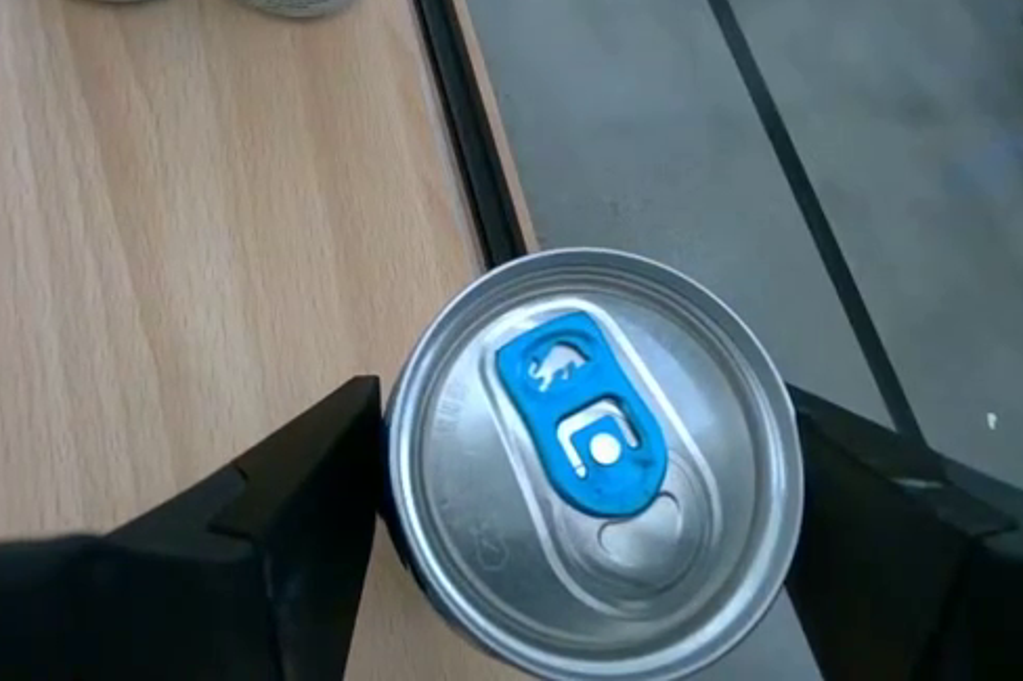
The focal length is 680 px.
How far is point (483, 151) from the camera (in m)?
0.261
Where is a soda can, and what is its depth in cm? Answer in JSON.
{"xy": [592, 438], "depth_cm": 8.4}
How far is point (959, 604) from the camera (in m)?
0.062
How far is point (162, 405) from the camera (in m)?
0.190
